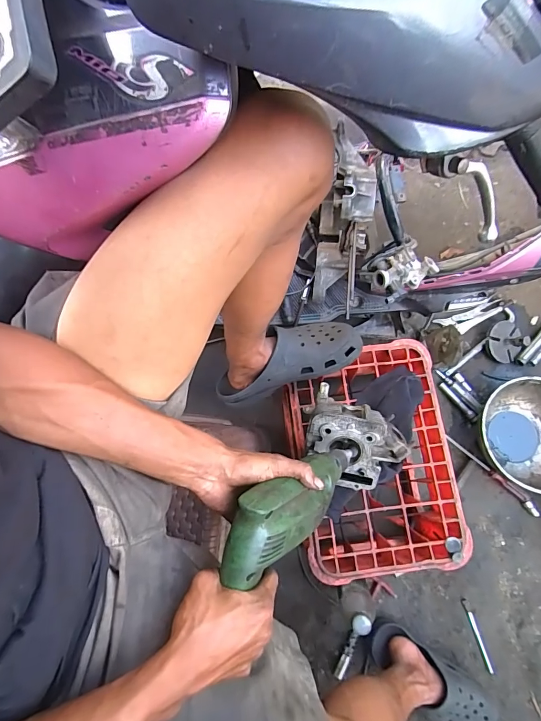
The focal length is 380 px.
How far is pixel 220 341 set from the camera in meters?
0.992

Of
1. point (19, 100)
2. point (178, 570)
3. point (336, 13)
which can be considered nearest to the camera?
point (336, 13)

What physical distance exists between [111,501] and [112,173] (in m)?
0.281

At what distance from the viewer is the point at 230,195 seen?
0.992 ft

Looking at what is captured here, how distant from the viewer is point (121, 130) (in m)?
0.280

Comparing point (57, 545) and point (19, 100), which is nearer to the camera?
point (19, 100)

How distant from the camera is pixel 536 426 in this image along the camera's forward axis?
36.43 inches

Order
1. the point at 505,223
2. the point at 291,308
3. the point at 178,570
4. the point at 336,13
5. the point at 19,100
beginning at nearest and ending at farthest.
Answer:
the point at 336,13 → the point at 19,100 → the point at 178,570 → the point at 291,308 → the point at 505,223

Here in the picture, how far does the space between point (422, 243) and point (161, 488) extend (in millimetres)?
957

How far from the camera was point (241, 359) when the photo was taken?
0.616m

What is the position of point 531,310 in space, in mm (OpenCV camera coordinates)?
(691, -130, 1007)

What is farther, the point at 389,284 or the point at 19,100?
the point at 389,284

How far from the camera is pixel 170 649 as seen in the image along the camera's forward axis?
0.308 meters

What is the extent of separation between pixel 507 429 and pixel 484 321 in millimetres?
279

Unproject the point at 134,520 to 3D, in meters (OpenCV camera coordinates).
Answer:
(-0.133, 0.157, 0.372)

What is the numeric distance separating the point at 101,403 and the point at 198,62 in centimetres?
26.4

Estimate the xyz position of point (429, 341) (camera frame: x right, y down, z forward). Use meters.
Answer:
(0.359, -0.041, 0.862)

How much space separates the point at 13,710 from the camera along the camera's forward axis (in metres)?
0.283

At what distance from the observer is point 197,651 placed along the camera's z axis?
0.311 meters

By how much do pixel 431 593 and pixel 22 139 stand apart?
103.5cm

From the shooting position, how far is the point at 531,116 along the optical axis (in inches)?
10.19

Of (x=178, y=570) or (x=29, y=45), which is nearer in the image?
(x=29, y=45)

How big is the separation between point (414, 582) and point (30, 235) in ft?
3.138
